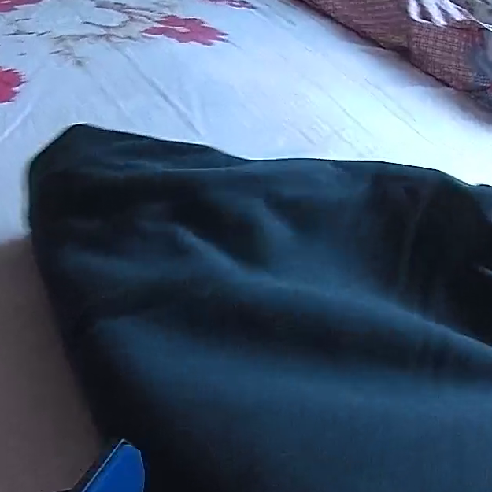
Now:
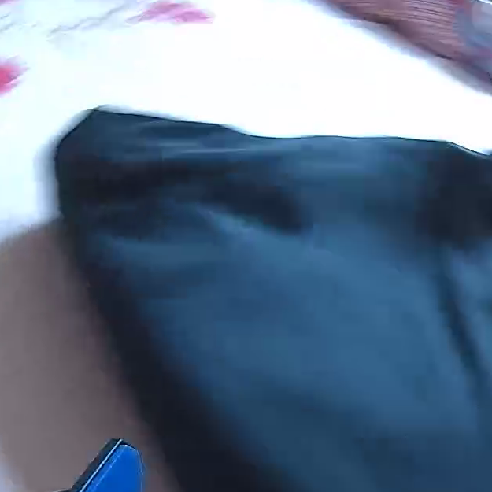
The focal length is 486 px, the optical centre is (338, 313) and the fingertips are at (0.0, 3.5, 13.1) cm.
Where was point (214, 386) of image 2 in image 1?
[177, 406]
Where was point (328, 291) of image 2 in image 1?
[298, 316]
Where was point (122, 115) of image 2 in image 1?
[105, 131]
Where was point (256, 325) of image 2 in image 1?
[221, 347]
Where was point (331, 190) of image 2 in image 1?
[310, 215]
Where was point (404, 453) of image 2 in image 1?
out of view
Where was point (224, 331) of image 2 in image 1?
[189, 351]
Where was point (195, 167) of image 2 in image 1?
[171, 186]
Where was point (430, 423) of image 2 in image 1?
[401, 459]
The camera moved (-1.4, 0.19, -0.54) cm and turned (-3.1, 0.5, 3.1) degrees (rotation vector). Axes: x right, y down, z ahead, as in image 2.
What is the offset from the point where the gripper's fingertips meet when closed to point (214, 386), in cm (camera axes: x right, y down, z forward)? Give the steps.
Match in image 1: (177, 406)
Lens distortion: too large to triangulate
Depth ≈ 14.7 cm
Right of the camera ≈ -3.9 cm
Down from the camera ≈ 2.3 cm
From the fingertips = (right, down, depth) - fingertips = (-3.9, 2.3, 14.7) - (0.0, 3.5, 13.1) = (-3.9, -1.2, 1.6) cm
Between the fingers? no
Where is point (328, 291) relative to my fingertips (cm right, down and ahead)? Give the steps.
Match in image 1: (298, 316)
Lens distortion: small
Corrected for the turn = (298, 316) rotated by (3.1, -0.5, -3.1) degrees = (293, 292)
Parallax in x = 293 - 328 = -35 px
Pixels from centre = 293 - 338 = -45 px
Depth = (focal length * move right - pixels from centre * move ahead) / parallax = (486 * (-1.4) - (-45) * (-0.54)) / (-35) = (-680.4 - 24.3) / (-35) = -704.7 / (-35) = 20.1 cm
Right of the camera = (x - centre x) * depth / focal length = (328 - 338) * 20.1 / 486 = -0.4 cm
Down from the camera = (y - centre y) * depth / focal length = (291 - 313) * 20.1 / 486 = -0.9 cm
From the fingertips = (right, down, depth) - fingertips = (-0.4, -0.9, 20.1) - (0.0, 3.5, 13.1) = (-0.4, -4.4, 7.0) cm
Between the fingers? no
